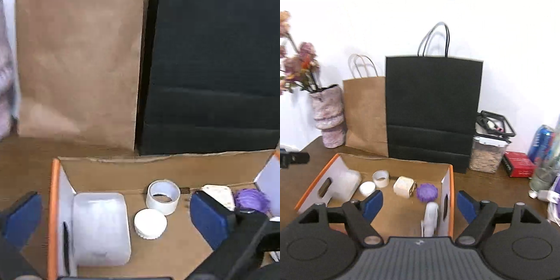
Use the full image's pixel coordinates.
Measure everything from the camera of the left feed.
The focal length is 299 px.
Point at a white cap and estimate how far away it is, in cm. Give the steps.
Position in the image: (149, 223)
Opposite edges: (134, 216), (164, 231)
Size in the image = √((164 - 134)² + (231 - 216)²) = 34 px
True size ≈ 4.2 cm
Distance = focal length × true size / size in the image = 299 × 4.2 / 34 = 36.9 cm
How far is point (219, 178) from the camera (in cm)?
42.7
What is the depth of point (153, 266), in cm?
32.1
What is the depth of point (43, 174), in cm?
44.0
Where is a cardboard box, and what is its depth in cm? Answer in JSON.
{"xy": [101, 166], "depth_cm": 38.5}
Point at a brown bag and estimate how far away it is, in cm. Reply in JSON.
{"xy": [77, 59], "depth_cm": 44.9}
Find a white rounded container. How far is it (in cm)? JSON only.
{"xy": [101, 227], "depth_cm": 32.5}
